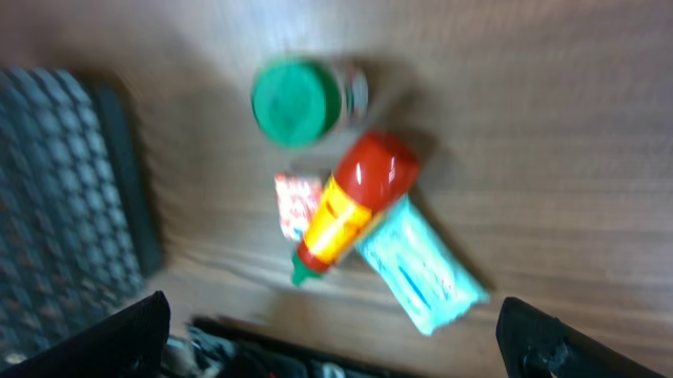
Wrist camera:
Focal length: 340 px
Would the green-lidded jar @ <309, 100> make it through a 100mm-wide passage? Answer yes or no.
yes
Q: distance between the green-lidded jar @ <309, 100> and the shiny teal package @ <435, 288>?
Going straight from the green-lidded jar @ <309, 100> to the shiny teal package @ <435, 288> covers 201mm.
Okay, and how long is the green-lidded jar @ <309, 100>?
The actual length of the green-lidded jar @ <309, 100> is close to 96mm.
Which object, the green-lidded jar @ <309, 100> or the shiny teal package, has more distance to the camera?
Between the shiny teal package and the green-lidded jar @ <309, 100>, the one that lies farther from the camera is the shiny teal package.
